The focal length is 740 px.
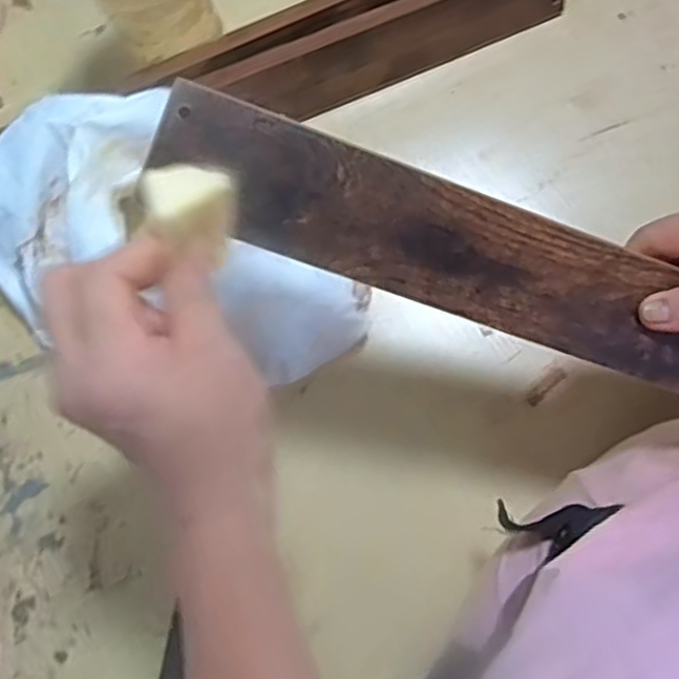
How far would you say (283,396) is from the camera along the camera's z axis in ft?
1.772

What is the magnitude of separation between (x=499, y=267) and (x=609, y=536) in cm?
14.2

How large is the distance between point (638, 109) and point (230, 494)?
0.445 meters

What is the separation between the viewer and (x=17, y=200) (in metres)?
0.507

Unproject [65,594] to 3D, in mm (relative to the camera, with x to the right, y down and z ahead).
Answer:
(-183, 168, 547)

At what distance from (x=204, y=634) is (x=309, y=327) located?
22.0cm

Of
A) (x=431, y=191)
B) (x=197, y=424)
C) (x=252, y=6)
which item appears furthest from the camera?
(x=252, y=6)

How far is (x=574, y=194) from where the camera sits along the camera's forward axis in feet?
1.792

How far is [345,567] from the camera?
21.22 inches

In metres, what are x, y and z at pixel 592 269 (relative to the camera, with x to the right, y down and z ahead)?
(0.126, -0.035, 0.359)

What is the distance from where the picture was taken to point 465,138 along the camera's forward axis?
568 mm

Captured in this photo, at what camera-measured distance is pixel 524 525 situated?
46.3cm

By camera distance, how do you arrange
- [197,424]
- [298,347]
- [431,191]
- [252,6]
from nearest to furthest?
[197,424] → [431,191] → [298,347] → [252,6]

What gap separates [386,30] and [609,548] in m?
0.394

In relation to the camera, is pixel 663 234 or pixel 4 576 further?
pixel 4 576

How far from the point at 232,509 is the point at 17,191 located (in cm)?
30.2

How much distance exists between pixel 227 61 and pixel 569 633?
42.5 cm

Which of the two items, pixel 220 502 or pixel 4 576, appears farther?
pixel 4 576

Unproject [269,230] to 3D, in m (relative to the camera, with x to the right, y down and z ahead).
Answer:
(-0.032, -0.051, 0.341)

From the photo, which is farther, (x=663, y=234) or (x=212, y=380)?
(x=663, y=234)

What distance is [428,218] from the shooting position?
1.148 feet

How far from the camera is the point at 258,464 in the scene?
325 mm

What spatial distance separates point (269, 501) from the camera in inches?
13.06
